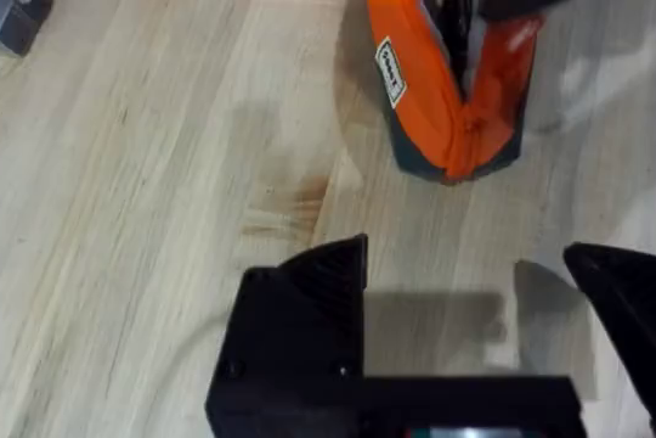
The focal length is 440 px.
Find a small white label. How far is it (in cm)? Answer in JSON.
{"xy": [386, 59], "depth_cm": 25.9}
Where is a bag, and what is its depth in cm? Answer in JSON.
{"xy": [481, 91], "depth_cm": 22.0}
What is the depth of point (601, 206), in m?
0.29
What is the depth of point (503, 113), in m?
0.23
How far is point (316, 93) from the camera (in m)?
0.31
